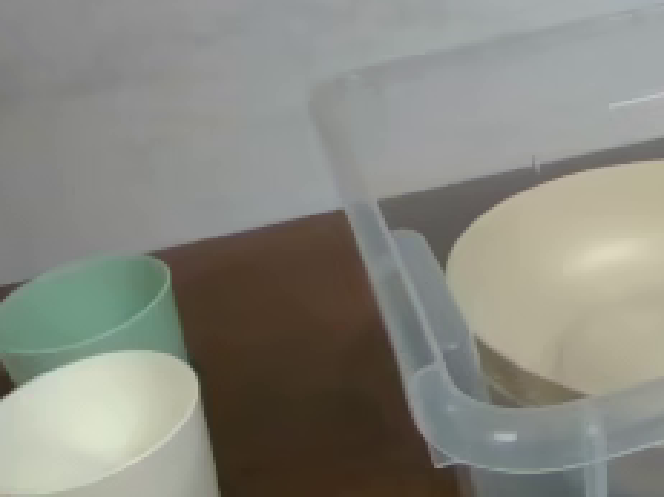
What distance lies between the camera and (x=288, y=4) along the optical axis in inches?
23.18

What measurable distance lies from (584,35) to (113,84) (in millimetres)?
310

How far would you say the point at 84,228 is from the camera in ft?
2.079

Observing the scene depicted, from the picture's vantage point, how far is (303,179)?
0.634 metres

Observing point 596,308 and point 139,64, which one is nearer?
point 596,308

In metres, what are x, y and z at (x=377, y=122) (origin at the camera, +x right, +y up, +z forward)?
(0.021, 0.055, 0.411)

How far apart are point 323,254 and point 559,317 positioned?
0.211 meters

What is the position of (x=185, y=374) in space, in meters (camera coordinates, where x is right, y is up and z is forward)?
(-0.050, -0.044, 0.327)

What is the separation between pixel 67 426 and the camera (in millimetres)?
346

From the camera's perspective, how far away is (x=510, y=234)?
0.405 metres

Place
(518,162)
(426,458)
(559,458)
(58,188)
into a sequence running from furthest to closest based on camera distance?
1. (58,188)
2. (518,162)
3. (426,458)
4. (559,458)

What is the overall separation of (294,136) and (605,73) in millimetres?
251

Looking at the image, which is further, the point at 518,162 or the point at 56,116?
the point at 56,116

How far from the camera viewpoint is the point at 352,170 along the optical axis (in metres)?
0.323

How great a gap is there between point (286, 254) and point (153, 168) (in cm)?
10.5

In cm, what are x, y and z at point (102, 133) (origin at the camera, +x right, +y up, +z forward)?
(-14.3, 7.2, 61.1)

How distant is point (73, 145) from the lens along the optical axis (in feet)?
2.008

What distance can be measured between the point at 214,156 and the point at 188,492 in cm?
34.5

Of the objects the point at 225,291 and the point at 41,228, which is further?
the point at 41,228

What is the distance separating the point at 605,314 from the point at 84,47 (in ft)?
1.178

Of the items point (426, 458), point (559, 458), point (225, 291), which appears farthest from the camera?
point (225, 291)

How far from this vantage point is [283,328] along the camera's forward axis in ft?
1.675

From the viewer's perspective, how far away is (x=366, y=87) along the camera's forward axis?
40.4cm
